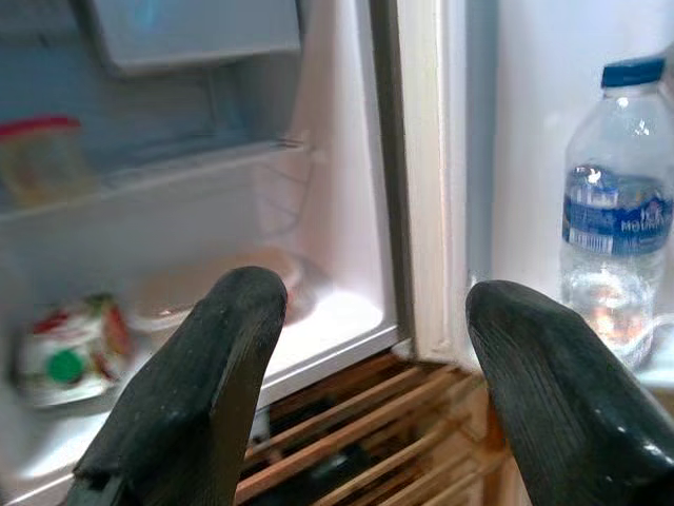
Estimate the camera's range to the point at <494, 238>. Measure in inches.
14.5
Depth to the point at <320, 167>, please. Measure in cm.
49.0
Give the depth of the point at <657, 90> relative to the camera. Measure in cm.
24.0
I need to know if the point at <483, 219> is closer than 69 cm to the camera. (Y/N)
Y.
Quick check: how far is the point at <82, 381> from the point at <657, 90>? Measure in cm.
48.9
